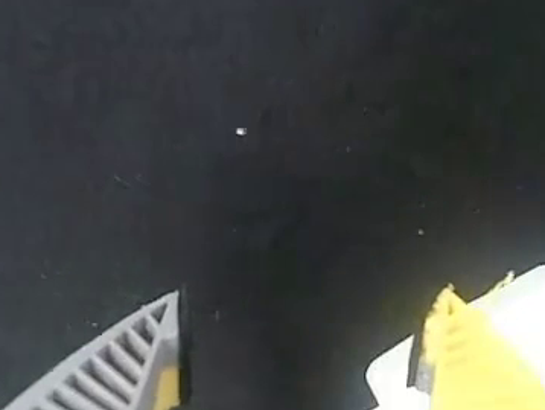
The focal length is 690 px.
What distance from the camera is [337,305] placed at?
150 millimetres

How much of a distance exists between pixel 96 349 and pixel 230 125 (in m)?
0.066

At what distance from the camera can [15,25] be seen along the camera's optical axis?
15.2 centimetres

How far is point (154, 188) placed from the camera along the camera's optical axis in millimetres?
150

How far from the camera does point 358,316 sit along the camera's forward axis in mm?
150

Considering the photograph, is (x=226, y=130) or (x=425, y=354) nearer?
(x=425, y=354)

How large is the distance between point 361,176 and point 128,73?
0.056 meters

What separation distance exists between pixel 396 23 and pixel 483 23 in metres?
0.020

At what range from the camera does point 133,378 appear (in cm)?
10.1

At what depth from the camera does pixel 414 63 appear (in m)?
0.157

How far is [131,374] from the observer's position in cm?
10.1

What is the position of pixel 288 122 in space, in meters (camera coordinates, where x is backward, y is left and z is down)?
(-0.154, -0.004, -0.018)

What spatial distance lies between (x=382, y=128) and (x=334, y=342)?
0.048 m

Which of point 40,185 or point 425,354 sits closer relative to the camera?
point 425,354

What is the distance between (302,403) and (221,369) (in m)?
0.019

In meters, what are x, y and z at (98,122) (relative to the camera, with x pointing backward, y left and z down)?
(-0.151, 0.038, -0.018)

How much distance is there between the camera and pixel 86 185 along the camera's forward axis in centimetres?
14.9

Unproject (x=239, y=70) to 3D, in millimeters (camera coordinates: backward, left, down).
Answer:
(-154, 7, -30)

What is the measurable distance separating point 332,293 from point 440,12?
68mm

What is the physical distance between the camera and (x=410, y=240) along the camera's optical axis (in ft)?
0.500
